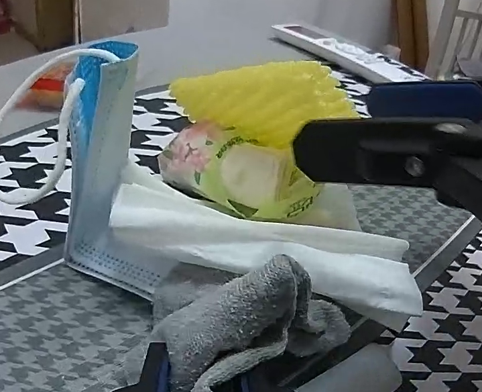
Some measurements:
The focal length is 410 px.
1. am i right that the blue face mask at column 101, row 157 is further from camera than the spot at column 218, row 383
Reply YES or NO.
YES
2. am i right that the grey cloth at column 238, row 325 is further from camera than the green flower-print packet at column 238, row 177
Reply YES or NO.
NO
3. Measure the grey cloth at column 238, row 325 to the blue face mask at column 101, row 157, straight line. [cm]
8.7 cm
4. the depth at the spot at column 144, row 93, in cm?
31.5 cm
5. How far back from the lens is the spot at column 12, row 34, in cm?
276.4 cm
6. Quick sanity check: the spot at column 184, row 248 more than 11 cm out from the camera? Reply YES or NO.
YES
